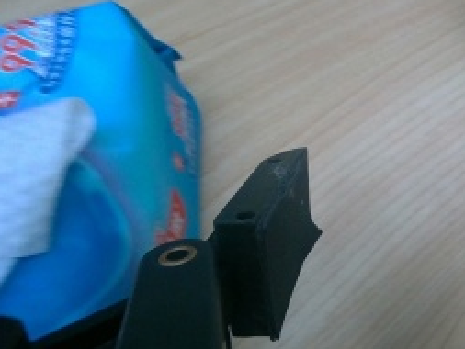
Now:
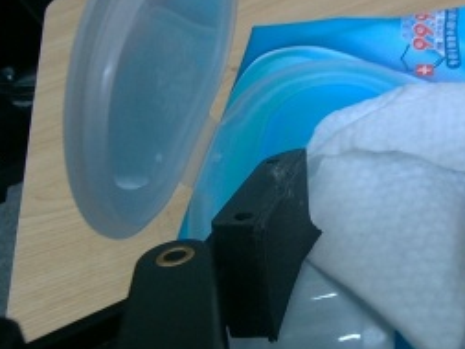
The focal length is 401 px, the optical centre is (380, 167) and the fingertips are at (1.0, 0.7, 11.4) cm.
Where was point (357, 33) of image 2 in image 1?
out of view
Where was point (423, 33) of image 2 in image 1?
[18, 48]
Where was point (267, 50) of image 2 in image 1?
out of view
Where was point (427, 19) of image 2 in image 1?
[24, 27]
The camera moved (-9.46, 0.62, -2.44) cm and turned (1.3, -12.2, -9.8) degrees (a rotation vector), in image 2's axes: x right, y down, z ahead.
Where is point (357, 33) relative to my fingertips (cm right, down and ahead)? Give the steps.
Match in image 1: out of view, so can't triangulate
Depth ≈ 17.1 cm
Right of the camera = (x - centre x) × depth / focal length = (357 - 380) × 17.1 / 401 = -1.0 cm
Down from the camera = (y - centre y) × depth / focal length = (33 - 167) × 17.1 / 401 = -5.7 cm
Offset = (right, down, depth) - fingertips = (-1.0, -5.7, 17.1) - (1.0, 0.7, 11.4) = (-2.0, -6.4, 5.7) cm
Is that point where the fingertips would close? no
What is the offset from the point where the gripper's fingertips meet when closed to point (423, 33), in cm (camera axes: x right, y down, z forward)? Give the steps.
Match in image 1: (18, 48)
Lens distortion: small
Corrected for the turn = (18, 48) rotated by (-1.3, 12.2, 9.8) degrees = (171, 29)
Disparity in x = 171 - 423 = -252 px
Pixels from centre = 171 - 380 = -209 px
Depth = (focal length × move right - pixels from centre × move ahead) / disparity = (401 × (-9.46) - (-209) × (-2.44)) / (-252) = (-3793.46 - 509.96) / (-252) = -4303.42 / (-252) = 17.1 cm
Right of the camera = (x - centre x) × depth / focal length = (423 - 380) × 17.1 / 401 = 1.8 cm
Down from the camera = (y - centre y) × depth / focal length = (33 - 167) × 17.1 / 401 = -5.7 cm
Offset = (right, down, depth) - fingertips = (1.8, -5.7, 17.1) - (1.0, 0.7, 11.4) = (0.8, -6.4, 5.7) cm
Is that point where the fingertips would close? no
